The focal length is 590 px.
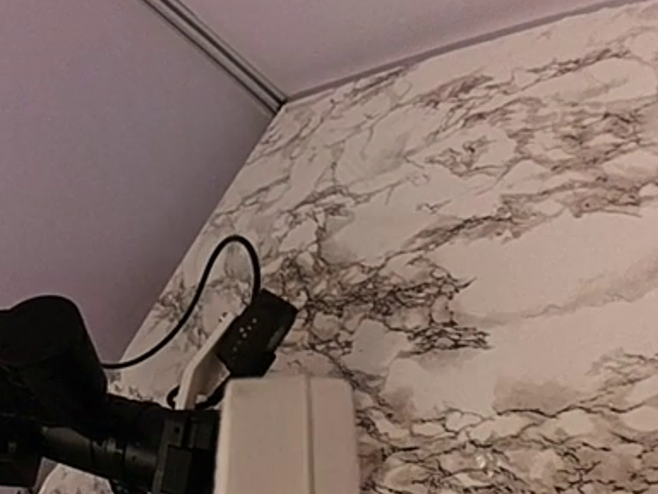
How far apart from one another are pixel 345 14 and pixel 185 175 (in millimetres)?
357

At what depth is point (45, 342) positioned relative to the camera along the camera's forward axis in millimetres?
293

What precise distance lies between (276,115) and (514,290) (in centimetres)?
60.9

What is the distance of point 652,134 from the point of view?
34.5 centimetres

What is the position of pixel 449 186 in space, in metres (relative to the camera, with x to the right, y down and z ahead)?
(0.098, -0.049, 0.471)

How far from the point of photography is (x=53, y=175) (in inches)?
30.54

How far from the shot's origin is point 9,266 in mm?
738

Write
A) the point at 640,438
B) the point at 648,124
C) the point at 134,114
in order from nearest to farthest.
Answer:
the point at 640,438, the point at 648,124, the point at 134,114

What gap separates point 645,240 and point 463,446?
156mm

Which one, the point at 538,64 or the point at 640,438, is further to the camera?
the point at 538,64

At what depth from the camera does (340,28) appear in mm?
737

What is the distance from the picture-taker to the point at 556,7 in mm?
520

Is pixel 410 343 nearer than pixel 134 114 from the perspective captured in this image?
Yes

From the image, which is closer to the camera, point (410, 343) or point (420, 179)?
point (410, 343)

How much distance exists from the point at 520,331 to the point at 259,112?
28.52 inches

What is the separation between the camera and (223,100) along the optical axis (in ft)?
3.048

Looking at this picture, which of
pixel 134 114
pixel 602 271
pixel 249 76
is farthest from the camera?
pixel 249 76

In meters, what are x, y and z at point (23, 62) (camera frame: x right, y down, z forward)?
(-0.435, -0.272, 0.745)

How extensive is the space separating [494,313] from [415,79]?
1.138ft

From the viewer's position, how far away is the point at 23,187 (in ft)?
2.461

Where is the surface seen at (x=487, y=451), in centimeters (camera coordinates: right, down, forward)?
(8.8, 11.0, 30.1)

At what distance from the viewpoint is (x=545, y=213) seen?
1.238 feet

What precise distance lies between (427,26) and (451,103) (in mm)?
158
